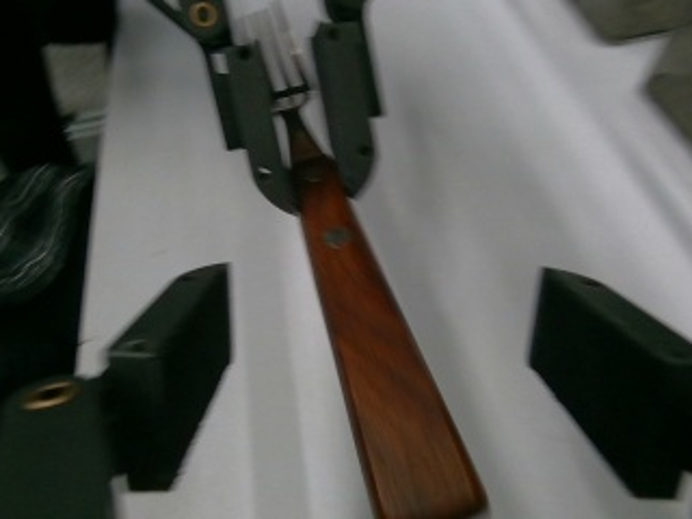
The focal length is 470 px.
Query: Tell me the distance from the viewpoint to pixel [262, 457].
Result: about 15.4cm
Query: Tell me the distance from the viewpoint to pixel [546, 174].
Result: about 21.2cm
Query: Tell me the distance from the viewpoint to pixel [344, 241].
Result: about 11.2cm
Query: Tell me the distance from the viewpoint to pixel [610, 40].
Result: about 24.6cm
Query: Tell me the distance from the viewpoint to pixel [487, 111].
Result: about 23.5cm
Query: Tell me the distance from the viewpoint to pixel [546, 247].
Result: about 19.1cm
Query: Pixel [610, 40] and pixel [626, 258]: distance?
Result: about 13.1cm
